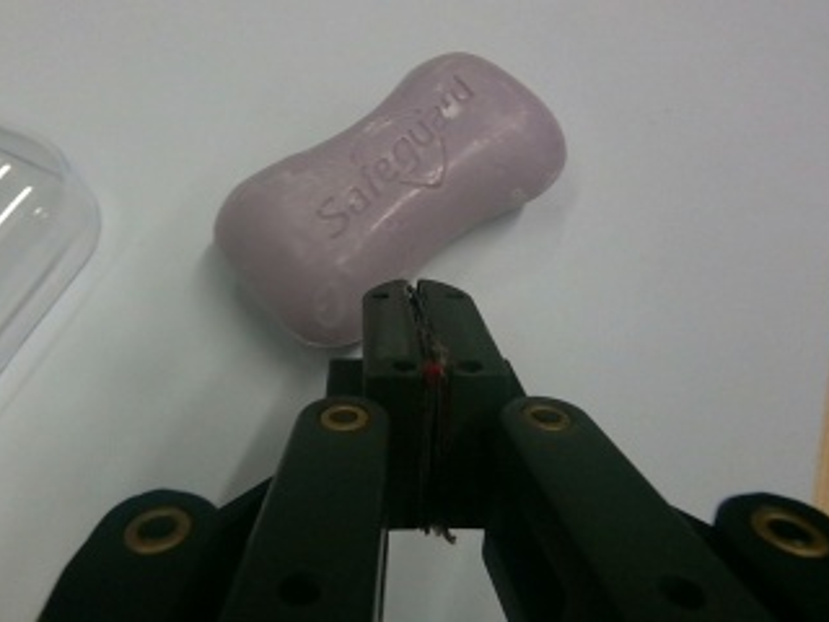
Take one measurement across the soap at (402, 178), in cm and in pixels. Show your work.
True size ~ 8.6 cm
Edge pixels: (256, 297), (520, 84)
Size in pixels = sqrt((520 - 256)**2 + (297 - 84)**2) = 339 px
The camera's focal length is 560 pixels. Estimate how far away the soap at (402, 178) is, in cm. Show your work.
Depth = focal length * true size / size in pixels = 560 * 8.6 / 339 = 14.2 cm
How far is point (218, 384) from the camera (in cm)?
14.5
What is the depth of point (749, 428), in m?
0.141
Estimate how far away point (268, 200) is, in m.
0.129
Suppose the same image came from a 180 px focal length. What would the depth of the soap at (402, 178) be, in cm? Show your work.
Depth = focal length * true size / size in pixels = 180 * 8.6 / 339 = 4.6 cm
